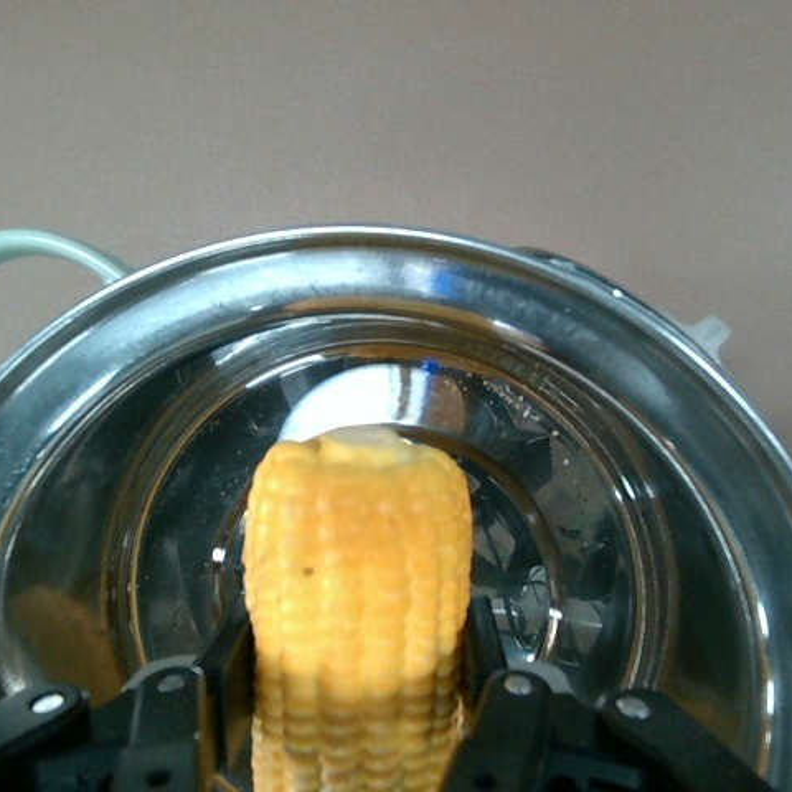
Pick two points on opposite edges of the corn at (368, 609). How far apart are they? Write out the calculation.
Real size ≈ 4.7 cm
Opposite edges: (249, 609), (466, 609)
Size in the image = 466 - 249 = 217 px
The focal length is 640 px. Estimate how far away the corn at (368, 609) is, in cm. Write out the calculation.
Depth = focal length · real size / size in the image = 640 · 4.7 / 217 = 13.9 cm
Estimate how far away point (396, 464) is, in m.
0.138
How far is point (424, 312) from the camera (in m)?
0.156
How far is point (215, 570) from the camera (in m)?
0.222
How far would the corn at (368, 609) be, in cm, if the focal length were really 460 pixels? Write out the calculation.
Depth = focal length · real size / size in the image = 460 · 4.7 / 217 = 10.0 cm
